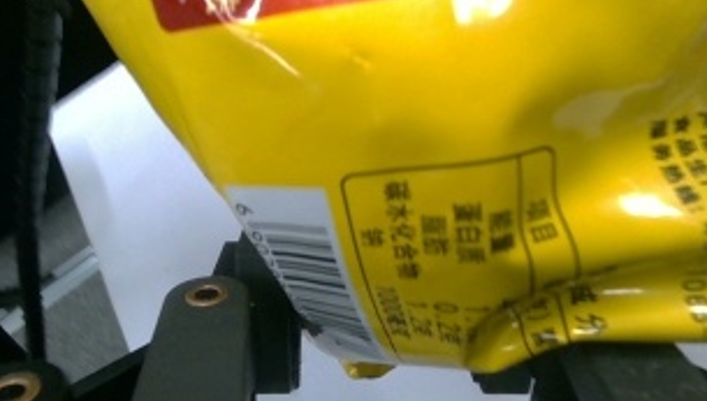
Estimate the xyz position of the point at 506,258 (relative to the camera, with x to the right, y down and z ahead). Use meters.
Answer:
(0.018, 0.007, 0.059)

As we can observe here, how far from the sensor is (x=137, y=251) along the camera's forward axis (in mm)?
281

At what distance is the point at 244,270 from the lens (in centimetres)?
8.4

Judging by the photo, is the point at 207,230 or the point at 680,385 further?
the point at 207,230

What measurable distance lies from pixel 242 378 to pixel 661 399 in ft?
0.157

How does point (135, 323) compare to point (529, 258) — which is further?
point (135, 323)

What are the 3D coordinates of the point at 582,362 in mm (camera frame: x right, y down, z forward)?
(28, 20, 64)

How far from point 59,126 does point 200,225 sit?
0.203 meters

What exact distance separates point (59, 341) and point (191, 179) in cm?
116.3

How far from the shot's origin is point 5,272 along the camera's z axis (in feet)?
4.629

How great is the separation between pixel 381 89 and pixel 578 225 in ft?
0.088

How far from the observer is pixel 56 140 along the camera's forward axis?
0.379 m

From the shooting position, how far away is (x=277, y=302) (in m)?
0.081

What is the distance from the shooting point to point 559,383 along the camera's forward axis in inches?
2.68

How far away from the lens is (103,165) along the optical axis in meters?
0.340

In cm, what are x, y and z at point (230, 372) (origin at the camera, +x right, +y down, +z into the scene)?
(-1.5, 2.1, 6.1)

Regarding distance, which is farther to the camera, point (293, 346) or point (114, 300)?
point (114, 300)

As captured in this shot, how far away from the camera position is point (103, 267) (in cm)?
28.4

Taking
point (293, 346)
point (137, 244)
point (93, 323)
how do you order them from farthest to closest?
point (93, 323)
point (137, 244)
point (293, 346)

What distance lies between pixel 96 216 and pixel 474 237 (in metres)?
0.309

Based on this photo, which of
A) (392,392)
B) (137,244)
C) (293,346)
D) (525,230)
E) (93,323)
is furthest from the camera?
(93,323)

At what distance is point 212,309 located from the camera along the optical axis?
0.236ft
